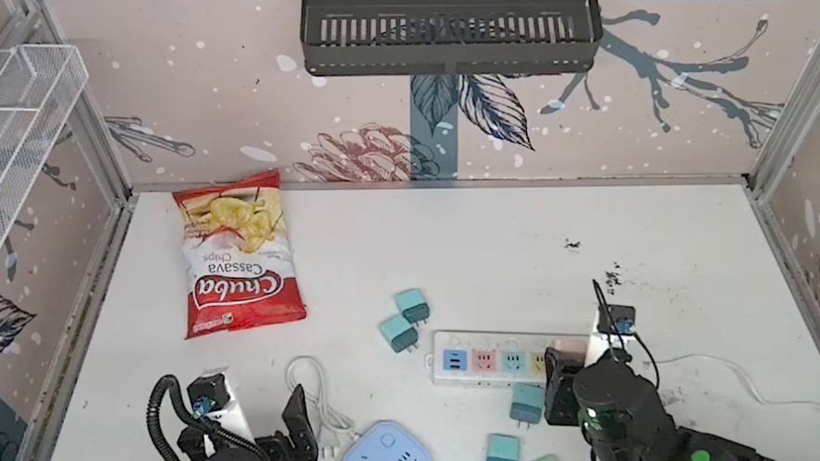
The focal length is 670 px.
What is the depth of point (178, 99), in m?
1.141
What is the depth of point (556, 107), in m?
1.169
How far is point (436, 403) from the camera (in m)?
0.961
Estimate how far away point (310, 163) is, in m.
1.244
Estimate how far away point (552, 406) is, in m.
0.724
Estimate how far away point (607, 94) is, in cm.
114.2
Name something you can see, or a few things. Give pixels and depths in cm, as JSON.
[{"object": "white strip power cable", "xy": [658, 304], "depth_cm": 106.8}, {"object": "red white cassava chips bag", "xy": [240, 272], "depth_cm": 106.1}]
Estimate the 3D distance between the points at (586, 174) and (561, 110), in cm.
16.4
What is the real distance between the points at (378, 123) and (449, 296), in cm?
34.1
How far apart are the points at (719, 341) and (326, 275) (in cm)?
61.7
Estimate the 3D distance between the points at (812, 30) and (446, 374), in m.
0.775
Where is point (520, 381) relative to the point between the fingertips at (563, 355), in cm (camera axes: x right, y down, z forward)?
-3.1, 5.9, 13.1
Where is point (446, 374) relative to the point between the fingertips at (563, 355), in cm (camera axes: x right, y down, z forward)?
-13.5, 5.1, 13.8
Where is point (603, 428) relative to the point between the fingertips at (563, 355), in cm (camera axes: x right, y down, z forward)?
-1.3, 3.1, -21.0
